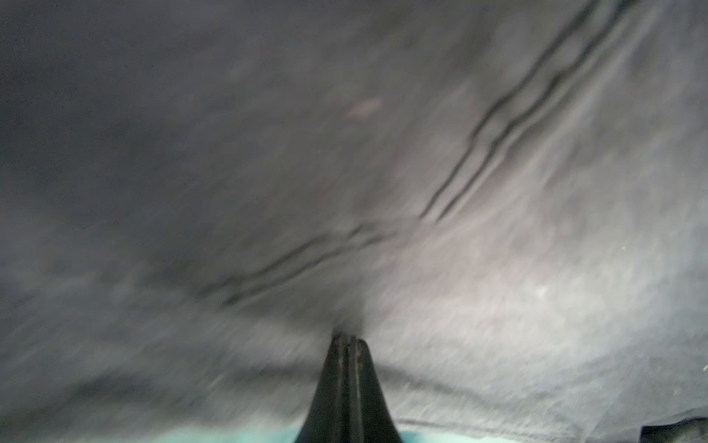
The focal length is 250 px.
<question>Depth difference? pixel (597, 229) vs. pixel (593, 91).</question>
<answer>0.024 m.</answer>
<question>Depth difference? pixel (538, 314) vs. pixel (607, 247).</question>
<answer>0.020 m.</answer>
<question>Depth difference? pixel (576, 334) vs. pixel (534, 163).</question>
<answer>0.054 m.</answer>
